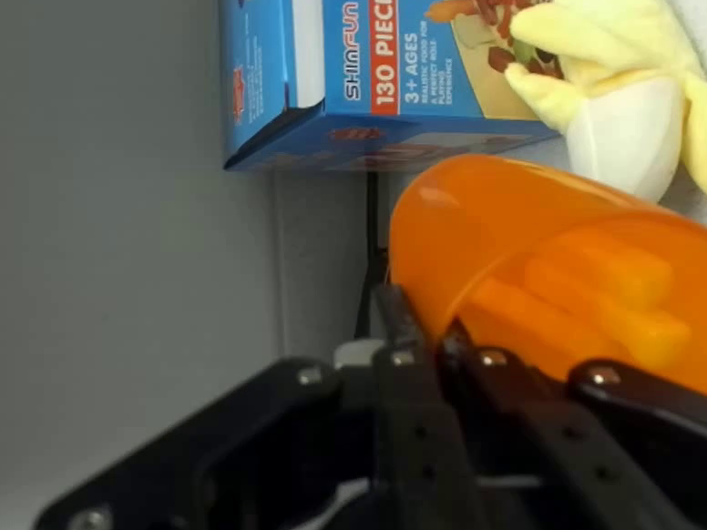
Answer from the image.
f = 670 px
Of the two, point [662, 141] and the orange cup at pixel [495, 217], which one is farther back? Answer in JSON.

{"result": "point [662, 141]"}

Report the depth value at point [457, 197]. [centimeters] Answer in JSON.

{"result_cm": 16.9}

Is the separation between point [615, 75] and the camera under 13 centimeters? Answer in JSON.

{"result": false}

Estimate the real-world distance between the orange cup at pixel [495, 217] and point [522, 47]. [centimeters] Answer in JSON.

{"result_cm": 23.8}

